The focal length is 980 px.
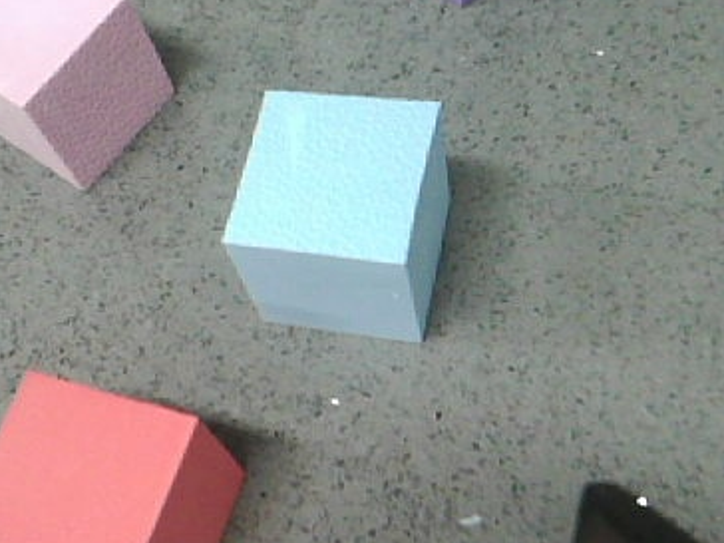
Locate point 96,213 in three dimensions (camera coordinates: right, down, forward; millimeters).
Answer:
(-108, -24, 394)

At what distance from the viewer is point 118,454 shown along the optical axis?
0.918 ft

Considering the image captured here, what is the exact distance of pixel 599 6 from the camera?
1.334 feet

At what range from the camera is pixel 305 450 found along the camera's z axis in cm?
33.6

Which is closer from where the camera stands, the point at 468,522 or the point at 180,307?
the point at 468,522

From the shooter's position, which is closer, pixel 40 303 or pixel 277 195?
pixel 277 195

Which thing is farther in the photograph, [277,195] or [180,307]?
[180,307]

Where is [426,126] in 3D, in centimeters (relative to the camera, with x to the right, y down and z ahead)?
(2.0, -4.6, 31.5)

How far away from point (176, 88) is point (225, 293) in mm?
104

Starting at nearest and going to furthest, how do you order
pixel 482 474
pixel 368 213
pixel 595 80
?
pixel 368 213
pixel 482 474
pixel 595 80

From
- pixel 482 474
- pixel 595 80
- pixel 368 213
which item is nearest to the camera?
pixel 368 213

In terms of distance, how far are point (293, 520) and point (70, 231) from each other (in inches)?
6.03

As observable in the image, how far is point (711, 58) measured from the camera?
1.274 feet

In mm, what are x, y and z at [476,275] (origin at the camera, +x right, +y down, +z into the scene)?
(41, 2, 359)

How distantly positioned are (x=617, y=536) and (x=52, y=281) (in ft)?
1.04

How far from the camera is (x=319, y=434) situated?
0.34 meters

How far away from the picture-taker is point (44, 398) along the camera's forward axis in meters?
0.29

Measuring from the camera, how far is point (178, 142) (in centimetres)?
40.4

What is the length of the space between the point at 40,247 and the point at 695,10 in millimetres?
274

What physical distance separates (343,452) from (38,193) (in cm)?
17.4

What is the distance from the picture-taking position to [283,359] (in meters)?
0.35

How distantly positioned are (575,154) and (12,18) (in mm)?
218

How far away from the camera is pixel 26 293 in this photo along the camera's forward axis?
0.38 m
